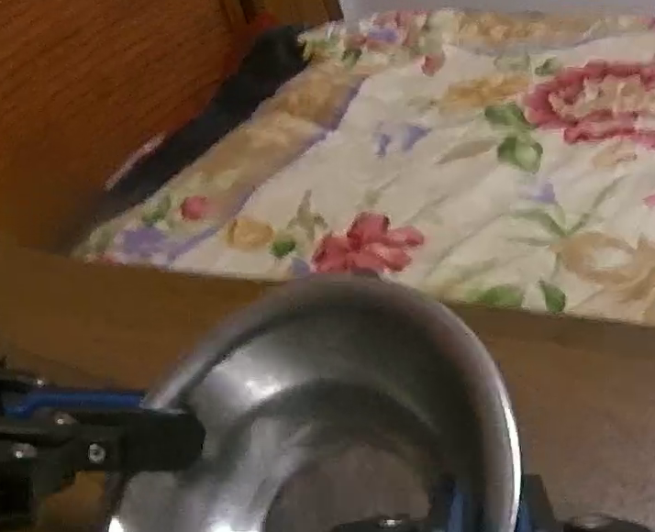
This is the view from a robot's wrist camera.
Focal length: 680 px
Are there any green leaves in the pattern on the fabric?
Yes, there are green leaves printed among the flowers.
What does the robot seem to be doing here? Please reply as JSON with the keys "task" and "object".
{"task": "holding or handling a bowl", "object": "shiny metal bowl"}
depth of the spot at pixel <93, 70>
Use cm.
105 centimetres
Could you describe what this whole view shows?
A shiny metal bowl is in the foreground, with black and blue gripper parts around its edges. Behind it is a brown surface and a cream-colored bedspread printed with red, purple and tan flowers. Reddish-brown wood and some dark material can be seen on the left.
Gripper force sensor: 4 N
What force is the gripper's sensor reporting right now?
The gripper force sensor reads 4 N.
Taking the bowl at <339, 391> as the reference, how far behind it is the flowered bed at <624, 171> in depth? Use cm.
57 centimetres
